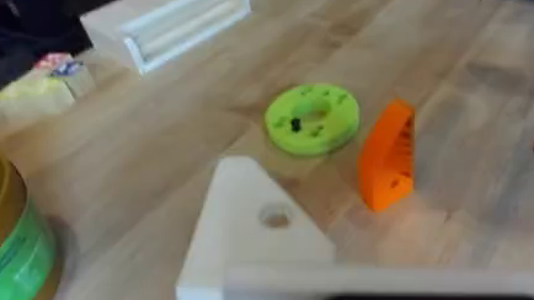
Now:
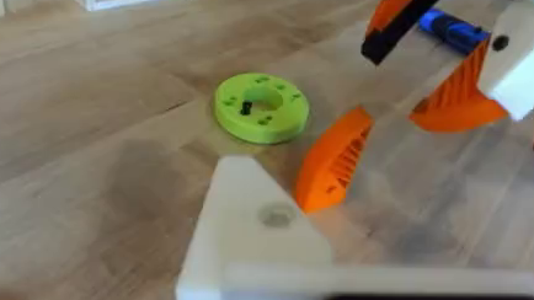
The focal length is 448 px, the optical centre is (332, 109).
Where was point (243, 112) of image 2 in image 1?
[294, 129]
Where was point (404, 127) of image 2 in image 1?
[461, 96]
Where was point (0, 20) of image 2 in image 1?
[73, 107]
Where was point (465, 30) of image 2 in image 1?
out of view
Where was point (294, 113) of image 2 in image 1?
[344, 115]
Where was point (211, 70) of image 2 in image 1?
[259, 95]
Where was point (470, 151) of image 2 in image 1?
out of view
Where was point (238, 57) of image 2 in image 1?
[281, 74]
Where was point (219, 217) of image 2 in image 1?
on the gripper
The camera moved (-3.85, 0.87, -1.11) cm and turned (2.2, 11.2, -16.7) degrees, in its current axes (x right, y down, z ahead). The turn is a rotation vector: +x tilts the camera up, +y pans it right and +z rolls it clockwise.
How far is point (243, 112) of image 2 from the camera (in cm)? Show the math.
Same point in image 1: (294, 129)
Lens distortion: small
Corrected for the turn = (294, 129) rotated by (-2.2, -11.2, 16.7) degrees = (197, 122)
Shift in x = 197 - 243 = -46 px
Pixels from centre = 197 - 332 = -135 px
Depth = (focal length * move right - pixels from centre * move ahead) / shift = (448 * (-3.85) - (-135) * (-1.11)) / (-46) = (-1724.8 - 149.85) / (-46) = -1874.65 / (-46) = 40.8 cm
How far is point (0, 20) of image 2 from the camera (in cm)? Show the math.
Same point in image 1: (73, 107)
Lens distortion: small
Corrected for the turn = (73, 107) rotated by (-2.2, -11.2, 16.7) degrees = (-47, 26)
Shift in x = -47 - 0 = -47 px
Pixels from centre = -47 - 332 = -379 px
Depth = (focal length * move right - pixels from centre * move ahead) / shift = (448 * (-3.85) - (-379) * (-1.11)) / (-47) = (-1724.8 - 420.69) / (-47) = -2145.49 / (-47) = 45.6 cm
